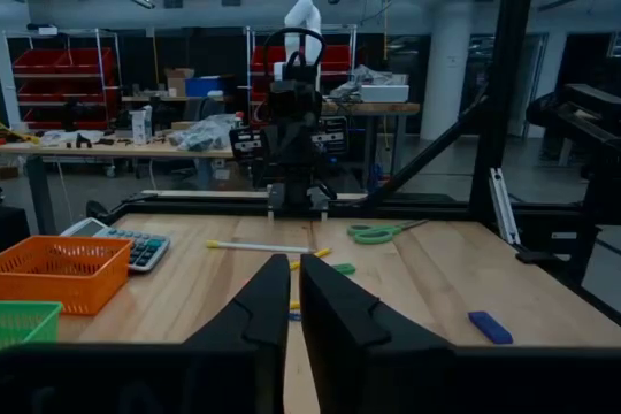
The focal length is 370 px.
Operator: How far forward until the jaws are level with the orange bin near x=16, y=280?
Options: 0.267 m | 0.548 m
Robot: 0.267 m
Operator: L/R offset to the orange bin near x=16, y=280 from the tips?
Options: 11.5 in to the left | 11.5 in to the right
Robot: 11.5 in to the left
